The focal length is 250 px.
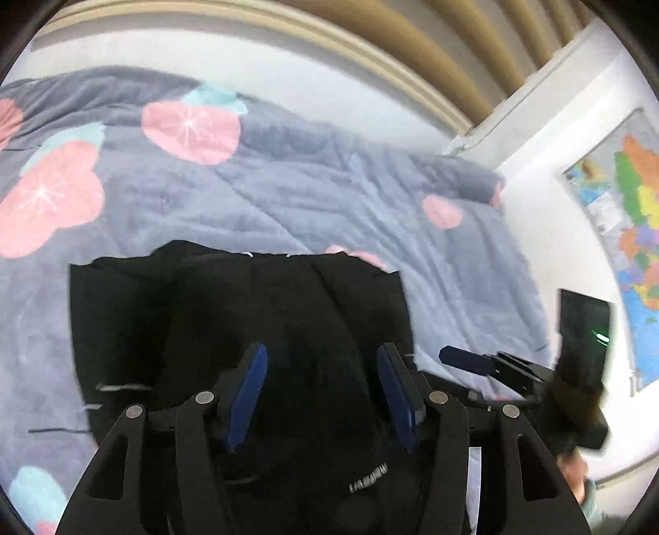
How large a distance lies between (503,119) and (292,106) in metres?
0.733

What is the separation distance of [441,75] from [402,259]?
0.574 meters

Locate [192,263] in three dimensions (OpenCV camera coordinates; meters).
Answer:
(-0.155, -0.020, 0.268)

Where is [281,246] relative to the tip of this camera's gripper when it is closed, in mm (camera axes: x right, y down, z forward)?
(-72, -89, 269)

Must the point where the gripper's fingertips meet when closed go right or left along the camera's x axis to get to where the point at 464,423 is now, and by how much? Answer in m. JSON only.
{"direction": "right", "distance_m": 0.044}

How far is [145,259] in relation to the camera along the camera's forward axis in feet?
0.812

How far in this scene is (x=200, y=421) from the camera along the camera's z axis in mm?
65

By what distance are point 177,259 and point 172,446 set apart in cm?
25.6

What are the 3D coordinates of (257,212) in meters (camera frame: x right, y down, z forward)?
(-0.114, -0.112, 0.403)

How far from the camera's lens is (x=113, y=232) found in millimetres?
249

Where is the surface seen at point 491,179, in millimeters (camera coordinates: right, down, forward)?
(553, -338, 672)

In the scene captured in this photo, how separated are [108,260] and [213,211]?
18.3cm

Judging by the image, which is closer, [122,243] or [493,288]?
[122,243]

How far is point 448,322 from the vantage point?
0.543 m

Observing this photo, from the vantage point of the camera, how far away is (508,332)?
570 millimetres

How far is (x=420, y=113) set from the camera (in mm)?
645

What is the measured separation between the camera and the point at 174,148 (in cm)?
35.2

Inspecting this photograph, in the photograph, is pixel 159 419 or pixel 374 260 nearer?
pixel 159 419

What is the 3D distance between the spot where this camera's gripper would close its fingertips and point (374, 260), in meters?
0.385

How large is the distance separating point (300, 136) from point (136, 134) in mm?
357

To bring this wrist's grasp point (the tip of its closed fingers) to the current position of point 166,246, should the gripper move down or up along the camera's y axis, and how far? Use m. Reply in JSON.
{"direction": "up", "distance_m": 0.078}

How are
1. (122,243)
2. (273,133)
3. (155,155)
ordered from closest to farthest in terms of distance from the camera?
1. (122,243)
2. (155,155)
3. (273,133)

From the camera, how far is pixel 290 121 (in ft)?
1.662

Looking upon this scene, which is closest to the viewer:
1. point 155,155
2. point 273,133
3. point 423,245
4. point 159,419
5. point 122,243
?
point 159,419

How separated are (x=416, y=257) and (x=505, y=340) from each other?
1.172 feet

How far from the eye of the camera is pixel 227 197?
0.385 m

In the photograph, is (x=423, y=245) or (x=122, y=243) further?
(x=423, y=245)
